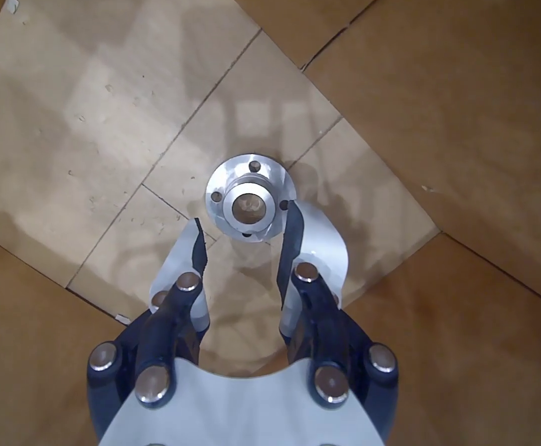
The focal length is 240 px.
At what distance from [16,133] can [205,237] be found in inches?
5.25

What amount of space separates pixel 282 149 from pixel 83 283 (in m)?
0.176

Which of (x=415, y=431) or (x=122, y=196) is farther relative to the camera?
(x=122, y=196)

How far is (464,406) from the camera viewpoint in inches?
4.42

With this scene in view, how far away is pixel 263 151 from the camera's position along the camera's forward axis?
0.145m

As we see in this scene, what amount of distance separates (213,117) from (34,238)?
0.154 meters

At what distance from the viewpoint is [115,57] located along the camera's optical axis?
0.383 ft

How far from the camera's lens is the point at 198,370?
6.3 cm

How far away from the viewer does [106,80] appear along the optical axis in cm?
12.1

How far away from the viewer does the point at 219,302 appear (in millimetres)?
191

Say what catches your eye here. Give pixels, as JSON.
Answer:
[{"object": "metal ring", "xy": [250, 194]}]

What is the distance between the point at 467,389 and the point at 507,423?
20 millimetres

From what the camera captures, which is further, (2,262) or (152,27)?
(2,262)

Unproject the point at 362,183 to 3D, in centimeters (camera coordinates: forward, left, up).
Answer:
(15.5, -5.8, 2.3)

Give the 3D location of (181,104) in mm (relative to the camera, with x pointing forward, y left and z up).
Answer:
(130, 51, 66)

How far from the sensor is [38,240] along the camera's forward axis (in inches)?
6.21

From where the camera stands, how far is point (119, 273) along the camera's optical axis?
6.84 inches
